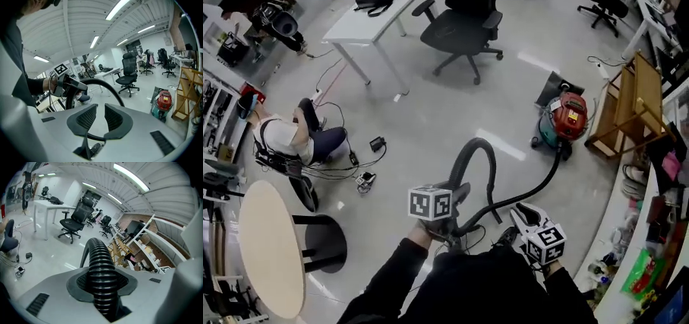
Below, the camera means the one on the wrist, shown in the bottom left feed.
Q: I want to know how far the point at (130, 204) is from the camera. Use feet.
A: 9.1
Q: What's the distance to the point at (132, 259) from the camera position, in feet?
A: 3.6
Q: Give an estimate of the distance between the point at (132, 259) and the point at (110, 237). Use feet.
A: 8.8
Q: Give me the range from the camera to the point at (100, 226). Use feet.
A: 13.7
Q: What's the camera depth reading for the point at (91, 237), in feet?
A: 6.6
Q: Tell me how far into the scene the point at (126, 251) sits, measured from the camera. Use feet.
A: 4.0
